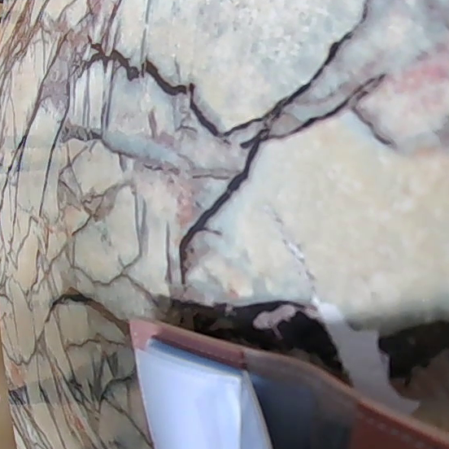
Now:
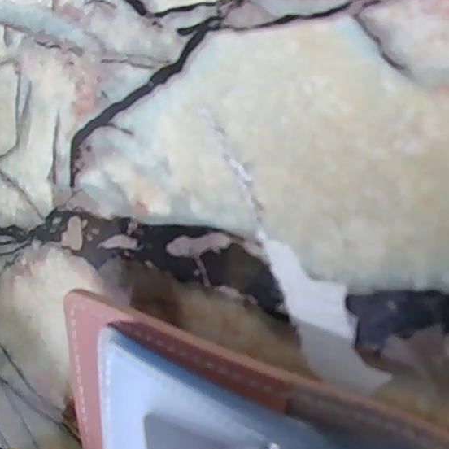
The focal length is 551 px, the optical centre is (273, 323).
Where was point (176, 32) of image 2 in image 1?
[240, 146]
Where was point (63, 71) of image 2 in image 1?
[166, 188]
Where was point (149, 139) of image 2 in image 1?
[232, 236]
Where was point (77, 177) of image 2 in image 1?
[186, 275]
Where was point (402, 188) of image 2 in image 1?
[404, 240]
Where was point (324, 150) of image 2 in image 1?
[348, 223]
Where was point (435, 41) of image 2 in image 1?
[408, 114]
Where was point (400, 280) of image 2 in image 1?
[414, 317]
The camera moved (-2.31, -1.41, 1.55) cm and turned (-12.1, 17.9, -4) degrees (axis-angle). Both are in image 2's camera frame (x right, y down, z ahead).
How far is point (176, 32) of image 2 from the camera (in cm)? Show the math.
Match in image 1: (240, 146)
Lens distortion: too large to triangulate
Depth by eye ≈ 9.4 cm
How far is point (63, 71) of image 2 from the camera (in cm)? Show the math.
Match in image 1: (166, 188)
Lens distortion: too large to triangulate
Depth by eye ≈ 11.9 cm
